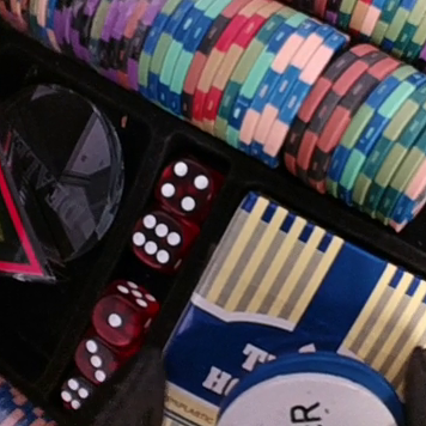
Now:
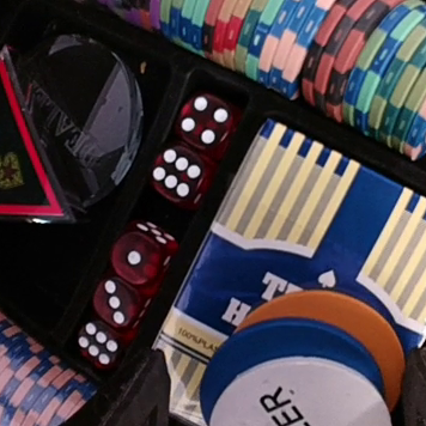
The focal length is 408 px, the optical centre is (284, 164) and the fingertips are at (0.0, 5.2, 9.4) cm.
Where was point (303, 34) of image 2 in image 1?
[285, 109]
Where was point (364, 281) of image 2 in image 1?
[345, 353]
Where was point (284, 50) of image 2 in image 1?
[265, 125]
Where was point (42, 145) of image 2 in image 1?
[21, 200]
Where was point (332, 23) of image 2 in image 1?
[316, 98]
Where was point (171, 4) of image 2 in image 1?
[149, 68]
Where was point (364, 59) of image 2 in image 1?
[349, 137]
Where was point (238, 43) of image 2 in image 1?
[218, 114]
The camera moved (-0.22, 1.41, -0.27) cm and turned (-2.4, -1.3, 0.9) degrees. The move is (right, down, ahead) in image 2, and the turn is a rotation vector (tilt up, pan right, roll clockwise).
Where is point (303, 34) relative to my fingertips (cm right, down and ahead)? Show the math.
Same point in image 1: (285, 109)
Lens distortion: too large to triangulate
Depth by eye ≈ 8.9 cm
Right of the camera ≈ 0.4 cm
Down from the camera ≈ -3.0 cm
From the fingertips = (right, down, depth) - fingertips = (0.4, -3.0, 8.9) - (0.0, 5.2, 9.4) = (0.4, -8.2, -0.5) cm
Is that point where the fingertips would close? no
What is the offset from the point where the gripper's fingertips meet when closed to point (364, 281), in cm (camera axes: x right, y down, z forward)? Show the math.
Same point in image 1: (345, 353)
Lens distortion: too large to triangulate
Depth by eye ≈ 9.9 cm
Right of the camera ≈ 2.0 cm
Down from the camera ≈ 3.0 cm
From the fingertips = (right, down, depth) - fingertips = (2.0, 3.0, 9.9) - (0.0, 5.2, 9.4) = (2.0, -2.2, 0.5) cm
Is that point where the fingertips would close? maybe
